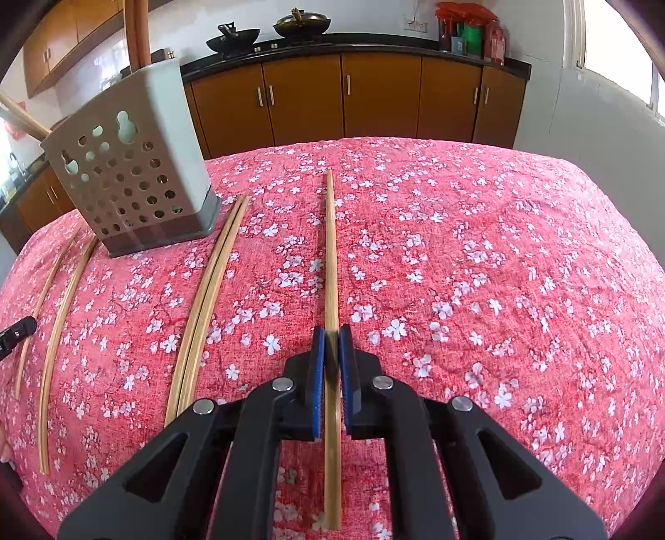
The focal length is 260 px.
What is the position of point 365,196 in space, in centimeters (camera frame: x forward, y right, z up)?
(21.0, 2.9, 6.3)

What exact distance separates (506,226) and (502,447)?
19.3cm

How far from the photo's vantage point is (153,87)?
0.308 ft

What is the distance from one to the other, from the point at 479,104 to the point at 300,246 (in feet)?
5.144

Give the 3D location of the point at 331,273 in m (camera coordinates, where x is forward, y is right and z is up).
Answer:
(0.154, -0.001, -0.002)

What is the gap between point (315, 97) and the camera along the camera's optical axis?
1060 millimetres

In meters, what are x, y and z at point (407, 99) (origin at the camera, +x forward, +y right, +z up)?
(1.090, 0.393, 0.893)

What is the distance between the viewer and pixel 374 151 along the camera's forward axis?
273 mm

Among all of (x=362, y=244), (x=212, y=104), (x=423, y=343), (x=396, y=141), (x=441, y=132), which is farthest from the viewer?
(x=441, y=132)

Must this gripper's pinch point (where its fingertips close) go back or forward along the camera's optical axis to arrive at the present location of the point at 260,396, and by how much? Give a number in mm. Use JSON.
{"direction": "back", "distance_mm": 59}

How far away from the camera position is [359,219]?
19.1 centimetres

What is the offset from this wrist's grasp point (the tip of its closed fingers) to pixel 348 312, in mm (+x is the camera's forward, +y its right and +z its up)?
(9, 8, 14)

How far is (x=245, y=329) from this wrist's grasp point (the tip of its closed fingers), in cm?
4.9

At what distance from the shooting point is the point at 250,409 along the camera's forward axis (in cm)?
6.4

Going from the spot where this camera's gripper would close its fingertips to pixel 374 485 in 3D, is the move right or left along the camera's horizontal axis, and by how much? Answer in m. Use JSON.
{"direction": "right", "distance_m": 0.017}

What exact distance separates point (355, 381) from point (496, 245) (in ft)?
0.517

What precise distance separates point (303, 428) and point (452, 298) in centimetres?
11.2

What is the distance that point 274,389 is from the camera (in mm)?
75

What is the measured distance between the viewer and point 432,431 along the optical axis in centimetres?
6.4

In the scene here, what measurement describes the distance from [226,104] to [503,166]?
127.6 centimetres

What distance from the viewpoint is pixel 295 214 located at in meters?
0.199

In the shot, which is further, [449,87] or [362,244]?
[449,87]

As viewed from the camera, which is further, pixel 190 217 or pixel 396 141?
pixel 396 141

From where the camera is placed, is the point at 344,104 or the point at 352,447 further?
the point at 344,104

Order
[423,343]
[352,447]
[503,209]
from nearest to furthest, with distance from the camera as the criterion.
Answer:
[352,447]
[423,343]
[503,209]

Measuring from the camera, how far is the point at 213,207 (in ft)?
0.668

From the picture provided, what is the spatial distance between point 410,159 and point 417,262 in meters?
0.157
